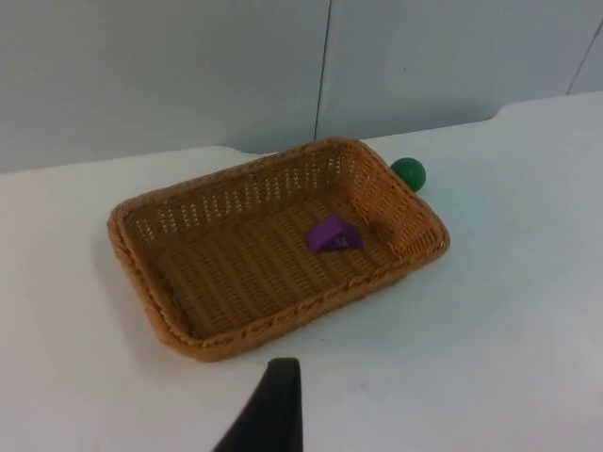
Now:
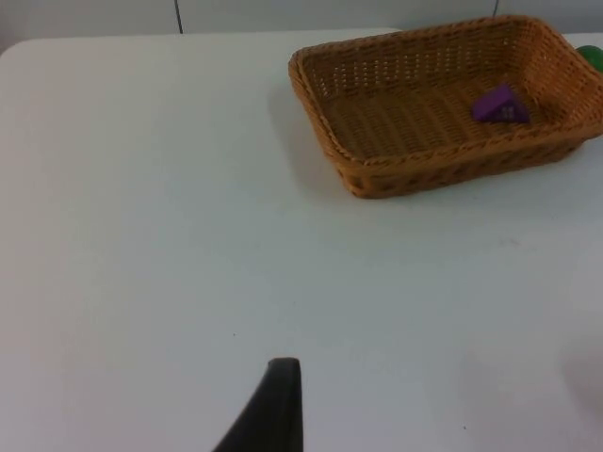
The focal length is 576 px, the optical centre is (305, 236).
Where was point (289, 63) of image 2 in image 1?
[108, 224]
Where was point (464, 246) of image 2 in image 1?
[318, 404]
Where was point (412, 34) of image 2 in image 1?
[237, 171]
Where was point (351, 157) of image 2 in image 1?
[188, 341]
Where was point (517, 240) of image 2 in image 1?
[369, 386]
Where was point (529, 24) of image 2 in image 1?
[349, 147]
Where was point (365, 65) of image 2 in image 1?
[193, 207]
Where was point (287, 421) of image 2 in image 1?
on the gripper
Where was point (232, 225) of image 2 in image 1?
[62, 431]
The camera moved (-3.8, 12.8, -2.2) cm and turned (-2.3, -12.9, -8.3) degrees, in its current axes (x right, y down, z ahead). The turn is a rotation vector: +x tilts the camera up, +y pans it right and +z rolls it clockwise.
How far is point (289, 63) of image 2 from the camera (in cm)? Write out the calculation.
In image 1: (108, 224)
Lens distortion: small
Without the rotation = (108, 224) rotated by (2.3, 12.9, 8.3) degrees = (249, 184)
Disparity in y = 184 − 63 = 121 px
Pixels from centre = 184 − 236 = -52 px
Depth = (focal length × move down − pixels from centre × move ahead) / disparity = (576 × 12.8 − (-52) × (-2.2)) / 121 = (7372.8 − 114.4) / 121 = 7258.4 / 121 = 60.0 cm
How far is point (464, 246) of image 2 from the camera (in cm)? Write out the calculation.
In image 1: (318, 404)
Lens distortion: small
Without the rotation = (318, 404) rotated by (2.3, 12.9, 8.3) degrees = (426, 393)
Disparity in y = 393 − 246 = 147 px
Pixels from centre = 393 − 236 = 157 px
Depth = (focal length × move down − pixels from centre × move ahead) / disparity = (576 × 12.8 − 157 × (-2.2)) / 147 = (7372.8 − (-345.4)) / 147 = 7718.2 / 147 = 52.5 cm
